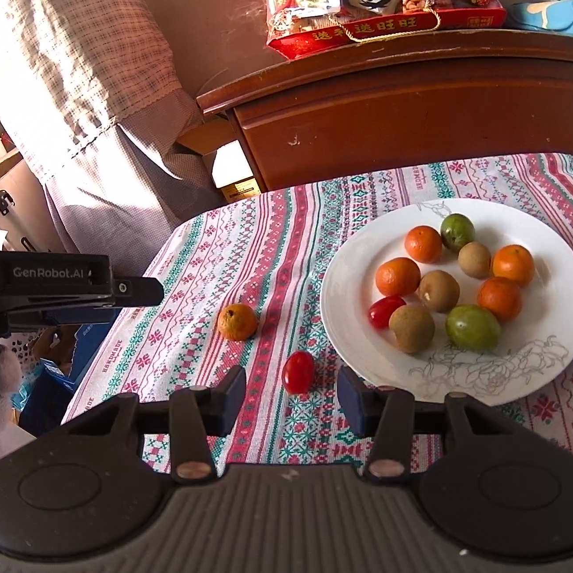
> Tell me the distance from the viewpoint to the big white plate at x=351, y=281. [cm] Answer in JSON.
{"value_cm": 24.9}
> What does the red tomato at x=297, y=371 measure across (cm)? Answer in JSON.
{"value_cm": 2.2}
